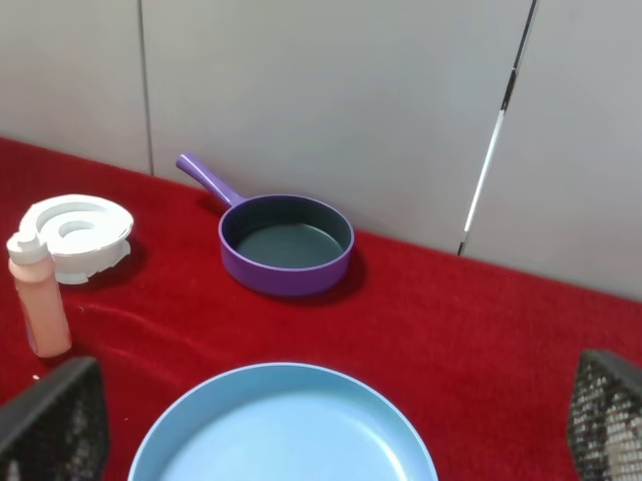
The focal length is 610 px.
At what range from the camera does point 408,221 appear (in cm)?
71.8

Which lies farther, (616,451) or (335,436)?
(335,436)

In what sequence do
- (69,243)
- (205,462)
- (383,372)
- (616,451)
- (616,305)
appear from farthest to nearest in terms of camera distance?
(616,305)
(69,243)
(383,372)
(205,462)
(616,451)

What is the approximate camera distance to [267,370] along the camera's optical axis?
19.33 inches

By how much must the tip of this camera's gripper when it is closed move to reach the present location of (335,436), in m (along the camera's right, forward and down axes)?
(0.007, 0.358, 0.121)

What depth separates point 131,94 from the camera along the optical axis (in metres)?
0.72

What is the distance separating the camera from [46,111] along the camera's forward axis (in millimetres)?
773

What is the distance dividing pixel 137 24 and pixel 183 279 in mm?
285

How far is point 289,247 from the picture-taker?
0.68 m

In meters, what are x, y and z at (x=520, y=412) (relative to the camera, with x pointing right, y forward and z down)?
(0.168, 0.527, 0.146)

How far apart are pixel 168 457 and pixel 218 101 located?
40.6 centimetres

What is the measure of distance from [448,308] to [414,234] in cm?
12.4

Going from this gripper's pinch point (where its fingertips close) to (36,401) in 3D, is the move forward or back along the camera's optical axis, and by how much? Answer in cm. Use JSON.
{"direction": "back", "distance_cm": 2.1}

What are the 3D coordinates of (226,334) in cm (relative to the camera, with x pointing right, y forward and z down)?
(-8.9, 56.2, 8.5)

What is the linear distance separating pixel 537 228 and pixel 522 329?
123mm

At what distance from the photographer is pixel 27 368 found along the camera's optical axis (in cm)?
50.4

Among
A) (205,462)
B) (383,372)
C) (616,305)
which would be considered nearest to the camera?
(205,462)

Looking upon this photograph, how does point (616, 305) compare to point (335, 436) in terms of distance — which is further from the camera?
point (616, 305)

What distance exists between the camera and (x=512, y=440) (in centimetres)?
50.2

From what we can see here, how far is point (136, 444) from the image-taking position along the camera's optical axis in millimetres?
458

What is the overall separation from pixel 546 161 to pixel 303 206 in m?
0.27

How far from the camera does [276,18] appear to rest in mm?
622

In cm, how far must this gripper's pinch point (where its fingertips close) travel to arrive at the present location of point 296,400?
39.2

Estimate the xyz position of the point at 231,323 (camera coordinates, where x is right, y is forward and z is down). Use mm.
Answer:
(-87, 575, 76)

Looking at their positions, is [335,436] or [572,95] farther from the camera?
[572,95]

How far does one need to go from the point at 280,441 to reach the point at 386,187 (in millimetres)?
332

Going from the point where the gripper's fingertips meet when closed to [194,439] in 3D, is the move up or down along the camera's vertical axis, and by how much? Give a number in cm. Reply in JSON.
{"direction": "down", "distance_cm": 11.7}
